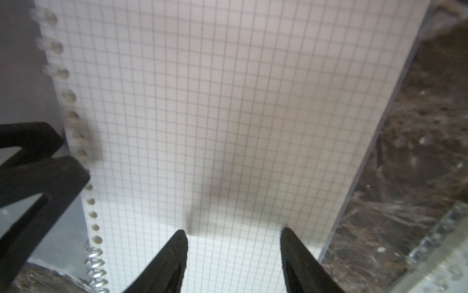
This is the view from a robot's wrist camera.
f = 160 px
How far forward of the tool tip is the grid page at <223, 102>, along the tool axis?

0.015 m

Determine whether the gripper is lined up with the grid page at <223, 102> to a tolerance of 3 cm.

no

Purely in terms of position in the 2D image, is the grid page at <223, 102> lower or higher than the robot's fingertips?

higher

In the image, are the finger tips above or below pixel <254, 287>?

above

